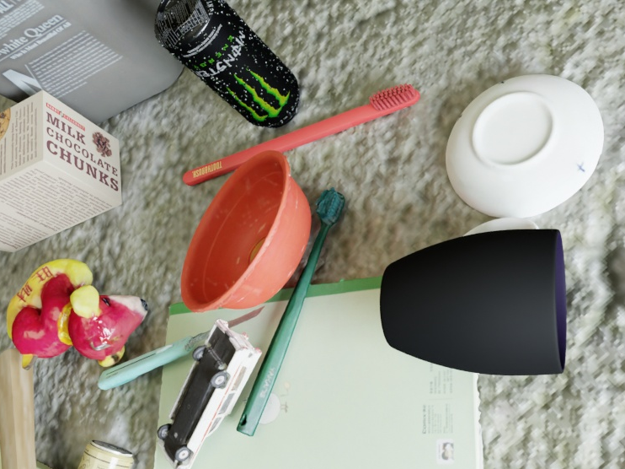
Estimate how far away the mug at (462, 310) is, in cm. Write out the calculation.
Edge pixels: (379, 302), (565, 302)
Physical span ≈ 11.3 cm
Span in pixels = 565 - 379 = 186 px
Focal length ≈ 770 px
Depth = focal length * physical span / span in pixels = 770 * 11.3 / 186 = 46.8 cm
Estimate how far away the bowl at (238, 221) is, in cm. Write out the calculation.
Edge pixels: (281, 152), (201, 311)
Physical span ≈ 13.0 cm
Span in pixels = sqrt((281 - 201)^2 + (311 - 152)^2) = 178 px
Depth = focal length * physical span / span in pixels = 770 * 13.0 / 178 = 56.2 cm
